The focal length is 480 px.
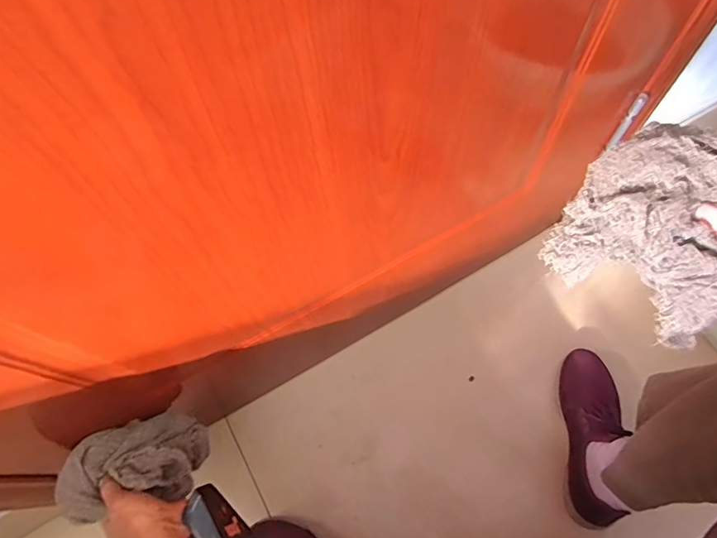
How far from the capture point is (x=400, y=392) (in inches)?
29.74

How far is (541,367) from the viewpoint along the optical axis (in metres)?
0.715

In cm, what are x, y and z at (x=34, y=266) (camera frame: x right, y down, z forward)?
(-18.7, -0.1, 29.7)

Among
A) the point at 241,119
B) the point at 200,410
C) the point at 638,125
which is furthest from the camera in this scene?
the point at 200,410

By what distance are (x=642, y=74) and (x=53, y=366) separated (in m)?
0.661

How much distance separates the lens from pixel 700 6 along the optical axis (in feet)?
1.463

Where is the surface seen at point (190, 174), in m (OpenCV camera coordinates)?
(-0.098, -0.056, 0.294)

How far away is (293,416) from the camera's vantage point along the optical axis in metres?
0.747

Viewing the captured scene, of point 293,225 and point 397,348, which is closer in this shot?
point 293,225

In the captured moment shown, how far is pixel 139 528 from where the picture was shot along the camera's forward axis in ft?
1.483

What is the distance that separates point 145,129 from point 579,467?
63.0 cm

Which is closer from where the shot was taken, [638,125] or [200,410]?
[638,125]

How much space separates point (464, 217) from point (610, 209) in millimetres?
340

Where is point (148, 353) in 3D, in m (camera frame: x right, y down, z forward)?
(-0.189, 0.076, 0.454)

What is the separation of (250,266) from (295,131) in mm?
145

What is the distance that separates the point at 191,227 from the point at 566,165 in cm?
47.3

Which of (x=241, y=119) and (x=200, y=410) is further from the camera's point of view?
(x=200, y=410)

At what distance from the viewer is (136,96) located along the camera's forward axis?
0.235 metres

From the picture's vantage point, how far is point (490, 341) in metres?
0.738

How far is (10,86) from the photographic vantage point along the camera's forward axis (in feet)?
0.676

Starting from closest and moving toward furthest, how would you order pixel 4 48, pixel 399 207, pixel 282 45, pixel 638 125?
pixel 4 48 < pixel 282 45 < pixel 399 207 < pixel 638 125

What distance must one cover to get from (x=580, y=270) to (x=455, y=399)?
0.497 meters

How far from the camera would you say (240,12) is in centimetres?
22.6
